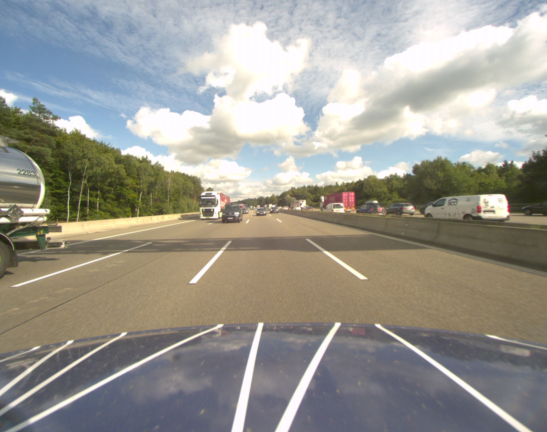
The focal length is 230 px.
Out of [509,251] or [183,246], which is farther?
[183,246]

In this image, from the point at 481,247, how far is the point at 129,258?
36.7 feet

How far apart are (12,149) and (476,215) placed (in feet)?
68.8

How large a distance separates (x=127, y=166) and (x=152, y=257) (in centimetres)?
5292

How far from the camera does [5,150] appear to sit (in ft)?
18.7

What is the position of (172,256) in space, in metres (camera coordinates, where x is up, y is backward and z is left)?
(-1.43, -7.93, 3.60)

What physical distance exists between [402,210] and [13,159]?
31605 mm

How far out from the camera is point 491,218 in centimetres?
1336

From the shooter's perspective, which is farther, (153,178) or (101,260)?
(153,178)

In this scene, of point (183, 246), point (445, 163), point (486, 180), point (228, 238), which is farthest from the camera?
point (486, 180)

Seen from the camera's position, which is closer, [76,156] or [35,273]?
[35,273]

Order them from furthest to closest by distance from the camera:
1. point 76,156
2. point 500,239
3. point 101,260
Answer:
point 76,156 → point 101,260 → point 500,239

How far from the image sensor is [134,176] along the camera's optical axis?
54336 mm

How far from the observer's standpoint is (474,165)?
62.5 m

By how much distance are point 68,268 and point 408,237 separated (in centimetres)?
1256

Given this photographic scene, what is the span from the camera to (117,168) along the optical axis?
150 feet

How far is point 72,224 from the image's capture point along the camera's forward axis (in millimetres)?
14671

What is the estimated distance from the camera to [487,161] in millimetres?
71803

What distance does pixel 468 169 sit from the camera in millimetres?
58349

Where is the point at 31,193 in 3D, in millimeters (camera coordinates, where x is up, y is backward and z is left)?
(597, -5756, 6518)

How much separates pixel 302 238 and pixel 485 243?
673cm

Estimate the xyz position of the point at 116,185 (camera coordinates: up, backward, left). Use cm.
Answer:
(710, -5126, 3693)

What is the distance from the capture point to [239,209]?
77.6 ft
